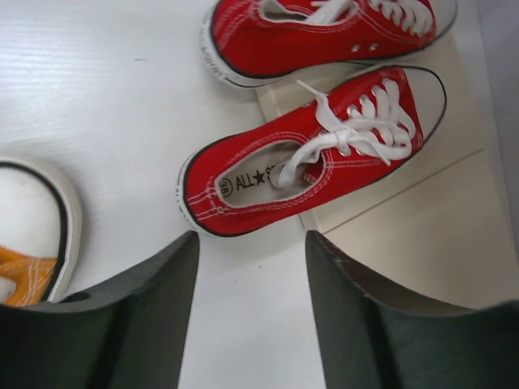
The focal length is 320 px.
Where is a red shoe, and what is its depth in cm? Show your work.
Location: (262, 176)
Endpoints: (295, 110), (333, 199)
Span in the image = sqrt((333 - 295)^2 + (199 - 110)^2) = 97 px
Actual span ≈ 6.2 cm
Distance = focal length * actual span / span in the image = 320 * 6.2 / 97 = 20.5 cm
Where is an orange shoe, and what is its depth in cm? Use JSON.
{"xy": [40, 208], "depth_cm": 17.5}
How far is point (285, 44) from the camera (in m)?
0.196
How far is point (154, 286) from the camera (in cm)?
8.5
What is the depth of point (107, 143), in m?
0.228
